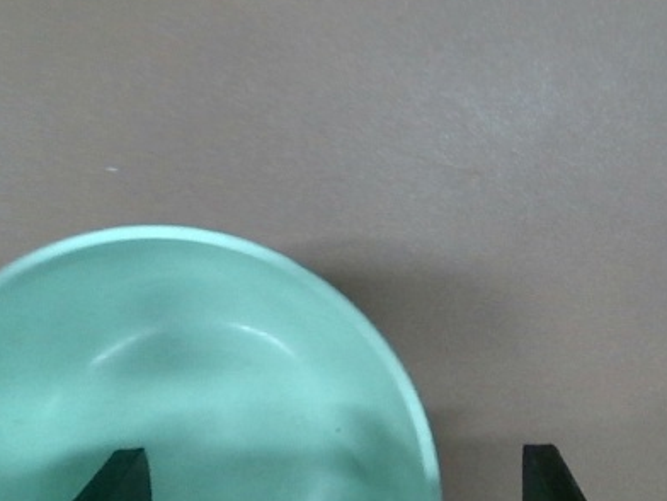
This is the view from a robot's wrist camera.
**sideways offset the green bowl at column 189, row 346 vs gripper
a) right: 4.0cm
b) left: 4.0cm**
b

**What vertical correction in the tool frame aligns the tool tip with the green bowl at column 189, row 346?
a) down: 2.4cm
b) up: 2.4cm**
b

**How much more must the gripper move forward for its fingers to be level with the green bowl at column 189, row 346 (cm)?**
1.7cm

